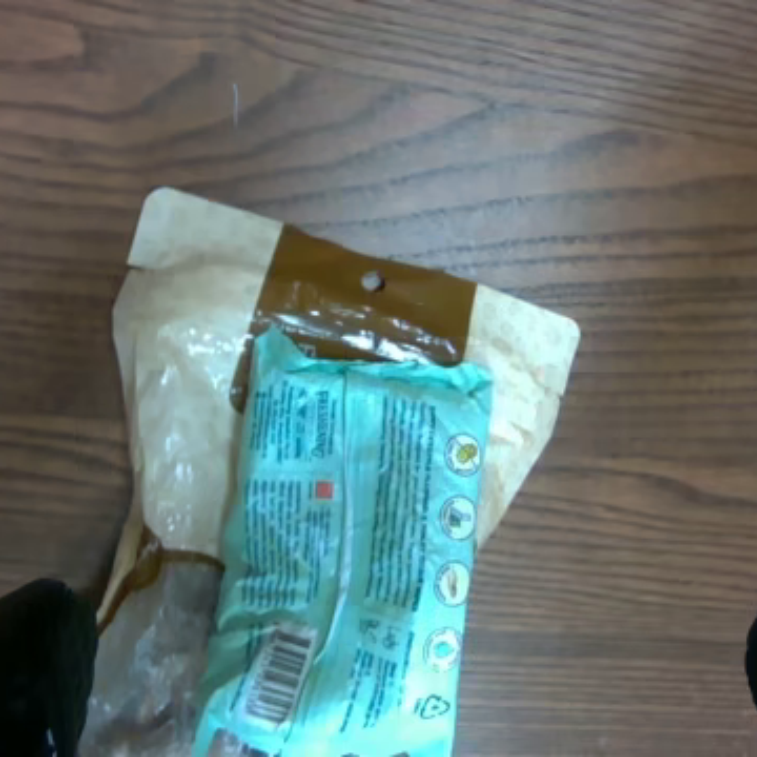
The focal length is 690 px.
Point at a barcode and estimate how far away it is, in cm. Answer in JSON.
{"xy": [280, 663], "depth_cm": 19.6}
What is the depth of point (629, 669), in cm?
27.5
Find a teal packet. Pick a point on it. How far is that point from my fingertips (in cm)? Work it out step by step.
Where the fingertips would meet: pixel (404, 622), depth: about 9.5 cm
Teal packet: pixel (337, 640), depth: about 20.0 cm
Forward = object depth - fingertip depth = 20.0 - 9.5 = 10.5 cm
Right of the fingertips: about -2.1 cm
Down from the fingertips: about 4.2 cm
Distance = sqrt(forward^2 + right^2 + down^2) = sqrt(10.5^2 + (-2.1)^2 + 4.2^2) = 11.5 cm
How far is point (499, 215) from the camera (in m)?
0.239
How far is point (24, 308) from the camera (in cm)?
21.8
